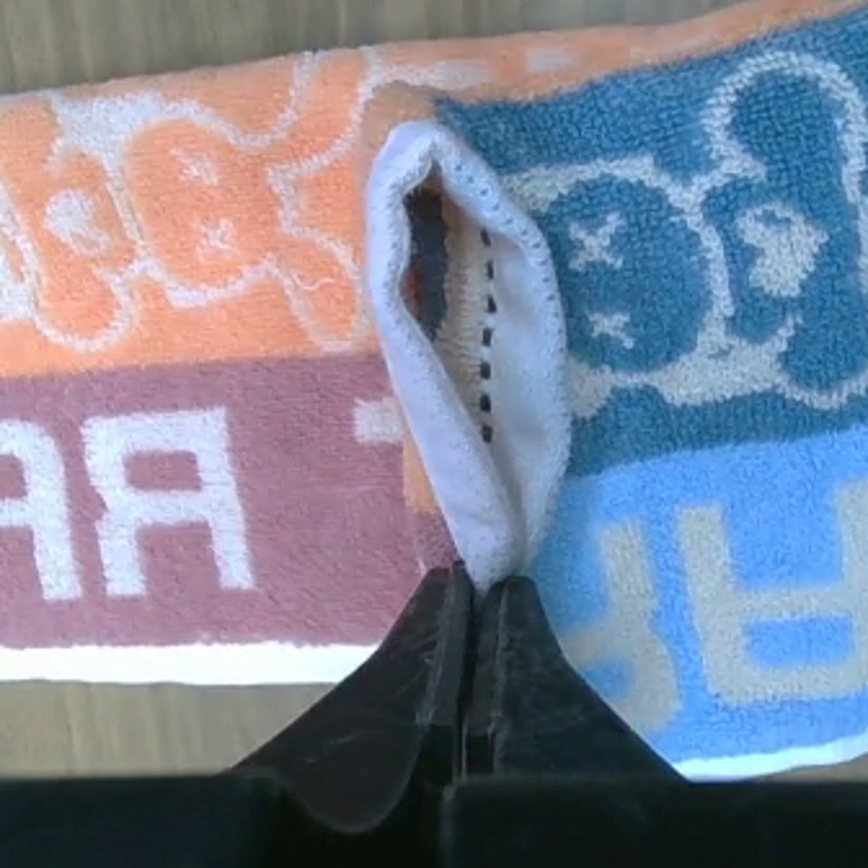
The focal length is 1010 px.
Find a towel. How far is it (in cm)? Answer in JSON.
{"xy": [122, 381], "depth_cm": 20.8}
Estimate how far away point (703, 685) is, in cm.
16.8
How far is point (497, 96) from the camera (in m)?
0.141
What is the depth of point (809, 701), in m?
0.168
